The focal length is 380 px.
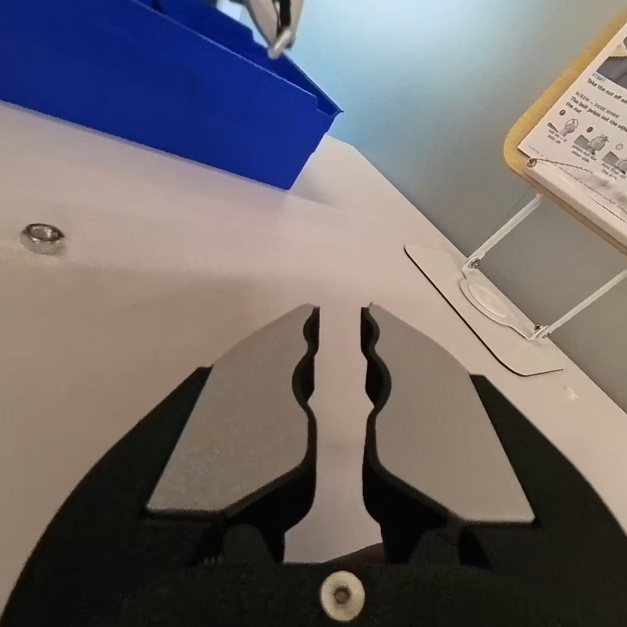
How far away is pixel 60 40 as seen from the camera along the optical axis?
284 mm

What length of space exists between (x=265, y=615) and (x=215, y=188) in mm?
362

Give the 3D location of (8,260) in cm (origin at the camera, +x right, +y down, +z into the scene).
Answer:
(-15.1, -2.6, 20.2)

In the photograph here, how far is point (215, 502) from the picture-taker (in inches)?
2.47

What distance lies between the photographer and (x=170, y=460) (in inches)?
2.77

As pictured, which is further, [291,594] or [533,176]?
[533,176]

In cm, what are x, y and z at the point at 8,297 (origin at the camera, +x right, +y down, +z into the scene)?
(-14.0, -0.7, 18.6)

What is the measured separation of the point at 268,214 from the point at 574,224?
0.420 m

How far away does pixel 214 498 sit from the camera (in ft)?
0.209

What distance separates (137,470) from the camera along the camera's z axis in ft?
0.226

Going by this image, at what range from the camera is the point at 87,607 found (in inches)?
2.00

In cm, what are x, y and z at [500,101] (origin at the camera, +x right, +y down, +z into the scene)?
(29.2, -32.7, 58.2)

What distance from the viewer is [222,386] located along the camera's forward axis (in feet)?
0.288

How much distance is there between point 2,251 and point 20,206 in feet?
0.140

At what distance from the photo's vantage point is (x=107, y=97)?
31.8cm

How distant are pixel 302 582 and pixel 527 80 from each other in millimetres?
705

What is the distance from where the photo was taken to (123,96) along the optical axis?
32.1cm

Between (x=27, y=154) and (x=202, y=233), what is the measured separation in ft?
0.384

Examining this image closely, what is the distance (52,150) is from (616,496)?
1.699ft
